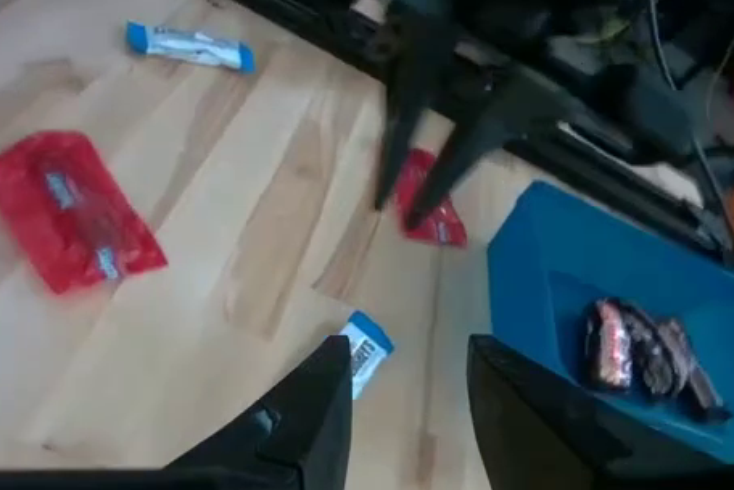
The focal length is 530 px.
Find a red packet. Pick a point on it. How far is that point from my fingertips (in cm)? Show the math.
Where the fingertips would meet: at (424, 364), depth: about 10.9 cm
Red packet: at (87, 242), depth: about 27.5 cm
Forward = object depth - fingertip depth = 27.5 - 10.9 = 16.6 cm
Right of the fingertips: about -16.1 cm
Down from the fingertips: about -3.6 cm
Total distance = sqrt(forward^2 + right^2 + down^2) = sqrt(16.6^2 + (-16.1)^2 + (-3.6)^2) = 23.4 cm
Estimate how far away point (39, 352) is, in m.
0.24
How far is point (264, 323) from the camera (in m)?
0.30
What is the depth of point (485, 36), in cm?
21.7
